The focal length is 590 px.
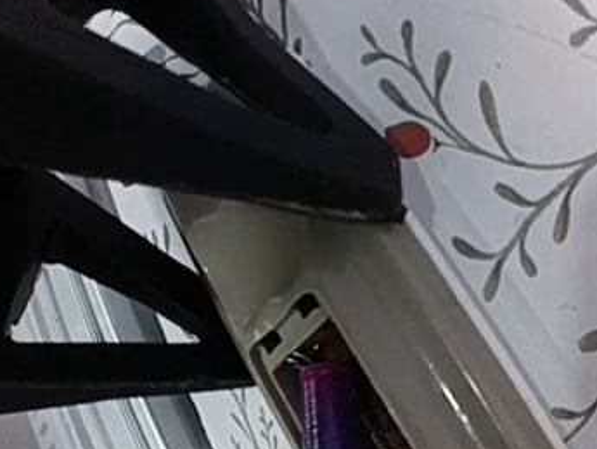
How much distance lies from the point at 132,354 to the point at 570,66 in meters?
0.100

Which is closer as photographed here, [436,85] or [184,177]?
[184,177]

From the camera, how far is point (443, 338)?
87 mm

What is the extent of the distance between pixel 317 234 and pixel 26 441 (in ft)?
0.883

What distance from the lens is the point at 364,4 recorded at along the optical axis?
11.2cm

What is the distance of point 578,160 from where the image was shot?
0.085 metres

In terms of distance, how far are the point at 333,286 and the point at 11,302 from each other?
2.76 inches

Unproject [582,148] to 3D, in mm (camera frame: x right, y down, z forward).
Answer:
(44, -12, 84)

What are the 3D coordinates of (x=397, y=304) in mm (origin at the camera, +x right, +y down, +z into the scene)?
(15, 12, 91)

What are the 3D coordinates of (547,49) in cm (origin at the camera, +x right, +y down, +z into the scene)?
(4.0, -2.9, 8.7)

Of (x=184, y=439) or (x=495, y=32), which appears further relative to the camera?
(x=184, y=439)

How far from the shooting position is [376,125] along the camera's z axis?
113mm

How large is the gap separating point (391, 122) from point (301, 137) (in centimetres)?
3.0

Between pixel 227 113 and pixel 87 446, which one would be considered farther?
pixel 87 446

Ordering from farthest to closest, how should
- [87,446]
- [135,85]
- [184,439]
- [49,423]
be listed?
[49,423] → [87,446] → [184,439] → [135,85]

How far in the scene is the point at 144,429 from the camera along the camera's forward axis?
187 mm

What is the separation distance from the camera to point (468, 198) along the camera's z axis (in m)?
0.100

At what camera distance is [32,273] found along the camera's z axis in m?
0.125

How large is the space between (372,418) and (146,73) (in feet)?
0.220

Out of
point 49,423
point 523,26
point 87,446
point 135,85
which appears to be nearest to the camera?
point 135,85

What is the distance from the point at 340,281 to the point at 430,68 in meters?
0.042

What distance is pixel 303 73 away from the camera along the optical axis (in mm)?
99

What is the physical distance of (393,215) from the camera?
0.097m
